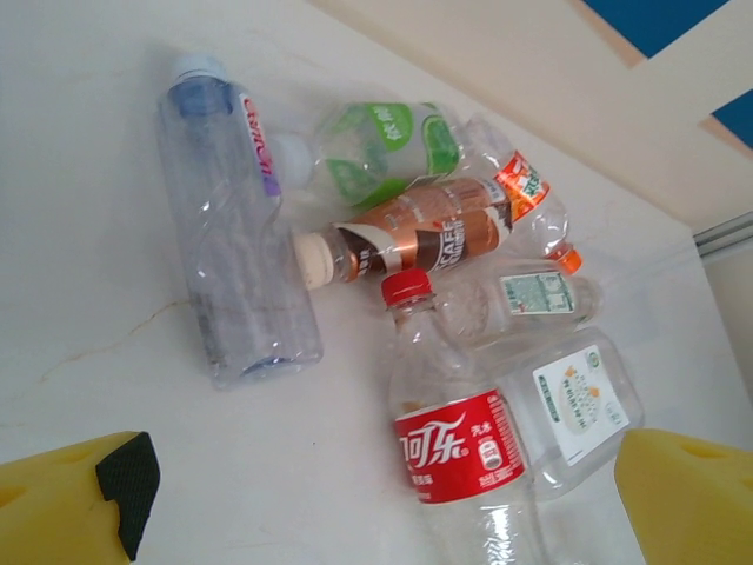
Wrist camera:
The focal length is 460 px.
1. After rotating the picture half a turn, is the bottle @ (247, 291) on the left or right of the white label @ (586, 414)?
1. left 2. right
2
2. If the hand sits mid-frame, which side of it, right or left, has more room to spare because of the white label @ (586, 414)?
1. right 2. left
2
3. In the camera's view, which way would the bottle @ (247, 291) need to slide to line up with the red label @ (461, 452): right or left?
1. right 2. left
1
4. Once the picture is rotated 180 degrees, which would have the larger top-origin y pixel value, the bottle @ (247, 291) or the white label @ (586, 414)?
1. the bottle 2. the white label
1
